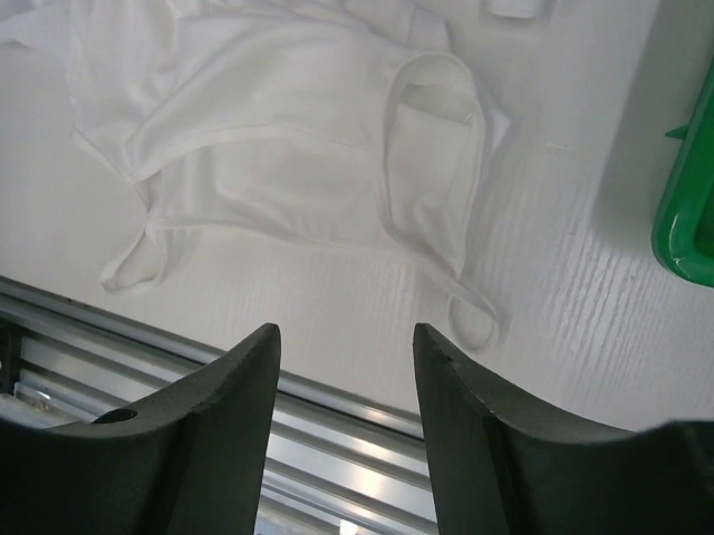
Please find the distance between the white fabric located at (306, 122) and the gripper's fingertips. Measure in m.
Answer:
My estimate: 0.168 m.
